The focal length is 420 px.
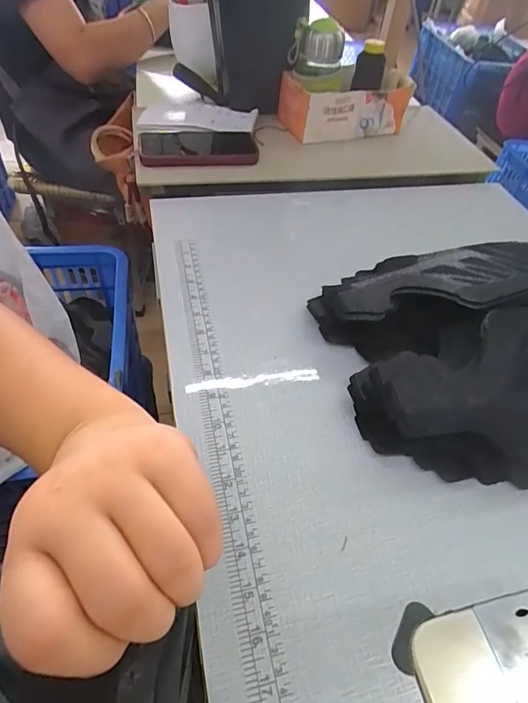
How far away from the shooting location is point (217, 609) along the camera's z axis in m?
0.276

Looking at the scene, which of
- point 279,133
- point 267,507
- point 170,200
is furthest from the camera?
point 279,133

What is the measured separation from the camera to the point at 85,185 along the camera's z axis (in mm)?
945

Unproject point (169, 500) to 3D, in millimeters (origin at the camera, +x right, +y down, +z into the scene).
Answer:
(-35, 55, 156)

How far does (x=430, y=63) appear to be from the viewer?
5.839 ft

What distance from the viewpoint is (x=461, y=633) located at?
0.914 feet

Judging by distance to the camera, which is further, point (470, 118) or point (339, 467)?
point (470, 118)

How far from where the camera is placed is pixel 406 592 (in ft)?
0.955

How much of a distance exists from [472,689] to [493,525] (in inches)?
4.29

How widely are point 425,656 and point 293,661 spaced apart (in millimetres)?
85

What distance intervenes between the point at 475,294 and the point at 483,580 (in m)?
0.234

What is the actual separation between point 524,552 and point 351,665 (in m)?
0.154

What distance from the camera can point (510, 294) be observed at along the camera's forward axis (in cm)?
39.0

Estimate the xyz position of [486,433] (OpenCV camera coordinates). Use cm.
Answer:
(17.5, 6.5, 33.3)

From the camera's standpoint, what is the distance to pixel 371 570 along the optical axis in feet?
0.980

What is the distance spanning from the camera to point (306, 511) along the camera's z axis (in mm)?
322

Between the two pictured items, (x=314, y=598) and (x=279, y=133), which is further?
(x=279, y=133)

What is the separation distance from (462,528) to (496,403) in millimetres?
100

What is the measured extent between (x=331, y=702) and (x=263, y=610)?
0.202 ft

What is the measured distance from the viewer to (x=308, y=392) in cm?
39.1

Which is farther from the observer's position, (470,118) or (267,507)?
(470,118)

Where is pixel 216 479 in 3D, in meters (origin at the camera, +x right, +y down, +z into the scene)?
(-0.037, 0.100, 0.331)

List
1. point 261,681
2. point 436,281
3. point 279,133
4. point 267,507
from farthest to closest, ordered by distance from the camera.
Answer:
point 279,133 → point 436,281 → point 267,507 → point 261,681
